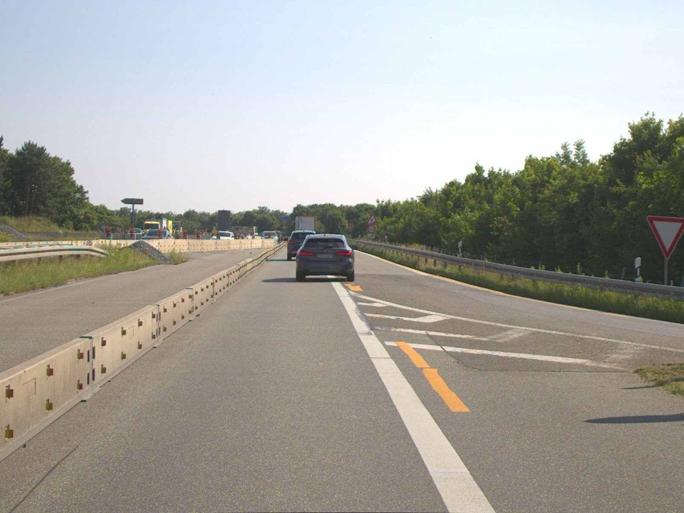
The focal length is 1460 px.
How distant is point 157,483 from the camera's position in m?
8.57

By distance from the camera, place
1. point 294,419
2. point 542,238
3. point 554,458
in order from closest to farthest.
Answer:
point 554,458, point 294,419, point 542,238

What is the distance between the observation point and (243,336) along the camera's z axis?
20.7 metres

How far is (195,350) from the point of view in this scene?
59.0 ft

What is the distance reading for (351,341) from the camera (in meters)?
19.9

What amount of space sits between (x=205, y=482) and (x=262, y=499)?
2.06ft

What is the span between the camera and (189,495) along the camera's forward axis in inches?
327

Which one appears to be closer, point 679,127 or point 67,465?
point 67,465

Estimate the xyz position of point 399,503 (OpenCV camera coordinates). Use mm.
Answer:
(321, 1369, 8173)

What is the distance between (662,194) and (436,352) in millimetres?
28857

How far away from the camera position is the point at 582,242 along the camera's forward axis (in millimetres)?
54003

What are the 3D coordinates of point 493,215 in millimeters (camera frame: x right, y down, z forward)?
(7943, -2138, 77089)

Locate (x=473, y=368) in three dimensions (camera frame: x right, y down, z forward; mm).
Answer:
(1446, 1224, 16146)

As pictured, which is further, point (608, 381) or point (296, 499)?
point (608, 381)

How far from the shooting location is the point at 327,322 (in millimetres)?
24042

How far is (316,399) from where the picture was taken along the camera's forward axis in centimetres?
1304

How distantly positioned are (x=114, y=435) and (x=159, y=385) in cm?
332

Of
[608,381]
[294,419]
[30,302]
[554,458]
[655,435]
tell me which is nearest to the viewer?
[554,458]

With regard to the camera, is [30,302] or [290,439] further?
[30,302]

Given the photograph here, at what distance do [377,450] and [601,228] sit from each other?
43.5 m

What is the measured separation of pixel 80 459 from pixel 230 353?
811 centimetres

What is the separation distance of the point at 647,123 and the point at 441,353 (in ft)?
119

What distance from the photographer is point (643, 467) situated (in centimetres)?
956
